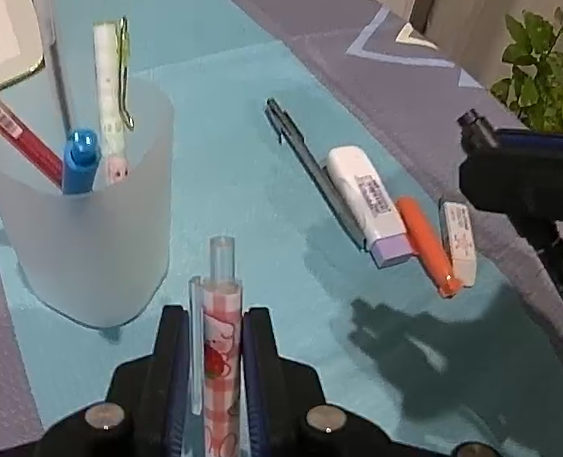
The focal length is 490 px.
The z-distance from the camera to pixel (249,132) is 12.4 in.
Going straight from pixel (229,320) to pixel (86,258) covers 3.1 in.
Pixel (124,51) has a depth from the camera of 6.9 in.
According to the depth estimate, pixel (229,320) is 4.6 in from the camera.
